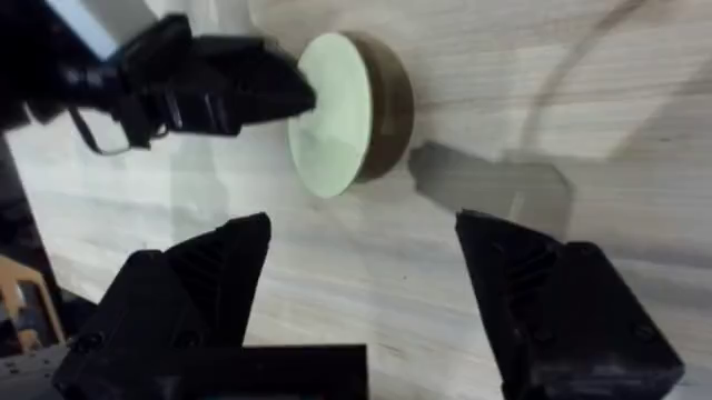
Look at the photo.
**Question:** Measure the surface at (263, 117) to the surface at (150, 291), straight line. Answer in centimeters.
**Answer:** 18.3 cm.

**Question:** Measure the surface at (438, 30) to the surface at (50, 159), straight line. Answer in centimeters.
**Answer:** 74.5 cm.

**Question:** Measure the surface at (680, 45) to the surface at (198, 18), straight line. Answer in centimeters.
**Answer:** 36.6 cm.

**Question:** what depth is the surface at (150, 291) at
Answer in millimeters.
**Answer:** 130 mm.

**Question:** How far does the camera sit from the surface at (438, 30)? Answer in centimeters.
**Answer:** 25.2 cm.

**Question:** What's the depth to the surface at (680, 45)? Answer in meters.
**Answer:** 0.189 m.

